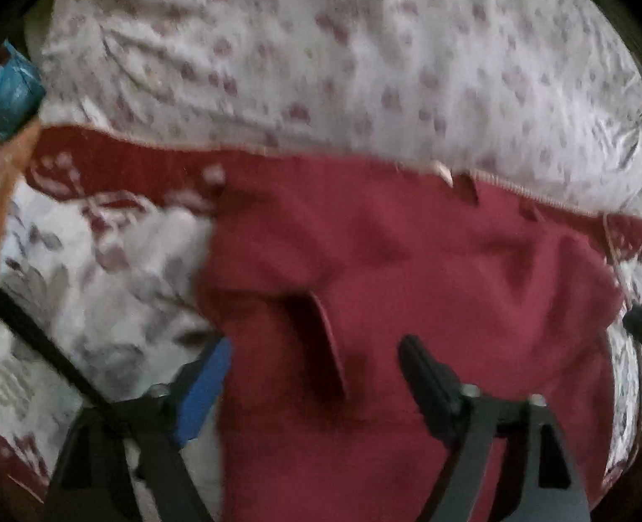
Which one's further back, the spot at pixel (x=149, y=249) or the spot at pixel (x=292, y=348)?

spot at pixel (x=149, y=249)

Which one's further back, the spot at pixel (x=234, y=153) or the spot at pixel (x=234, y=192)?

spot at pixel (x=234, y=153)

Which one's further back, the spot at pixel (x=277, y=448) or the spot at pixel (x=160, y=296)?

spot at pixel (x=160, y=296)

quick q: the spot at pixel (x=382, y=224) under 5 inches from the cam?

no

